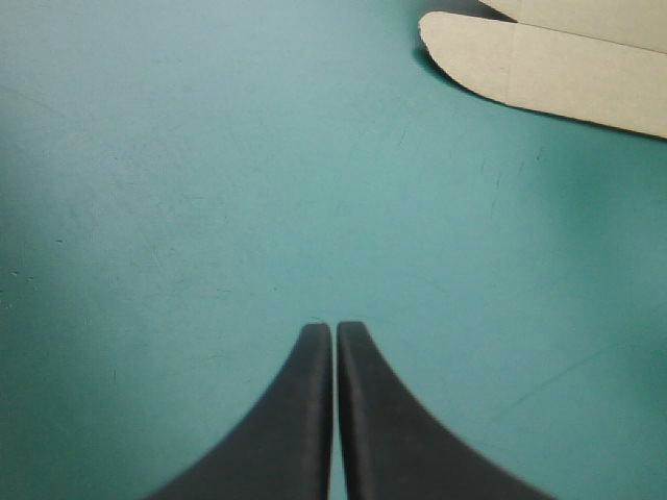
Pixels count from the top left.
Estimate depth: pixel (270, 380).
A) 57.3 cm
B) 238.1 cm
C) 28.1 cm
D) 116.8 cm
C
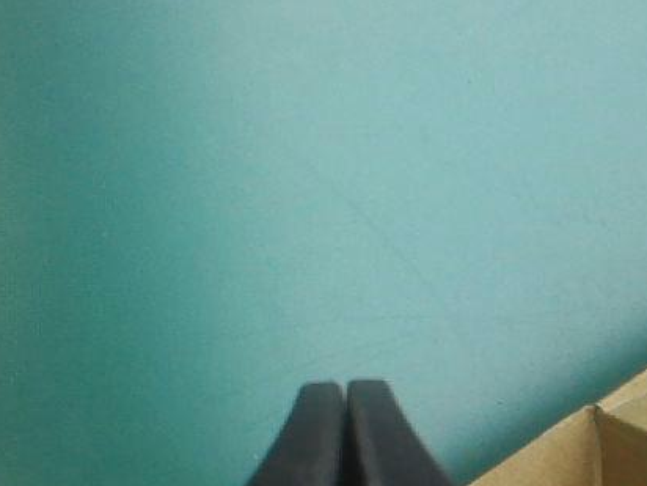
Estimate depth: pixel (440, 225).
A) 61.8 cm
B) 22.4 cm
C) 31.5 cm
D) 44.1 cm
D
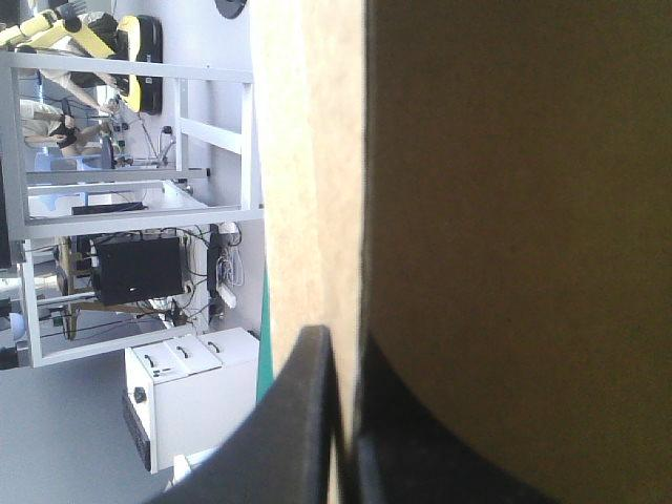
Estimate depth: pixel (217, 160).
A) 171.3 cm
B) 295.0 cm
B
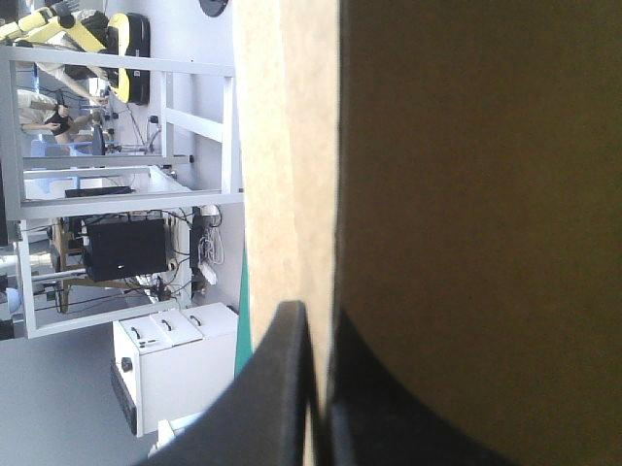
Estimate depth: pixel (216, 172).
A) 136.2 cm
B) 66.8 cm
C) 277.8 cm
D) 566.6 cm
C
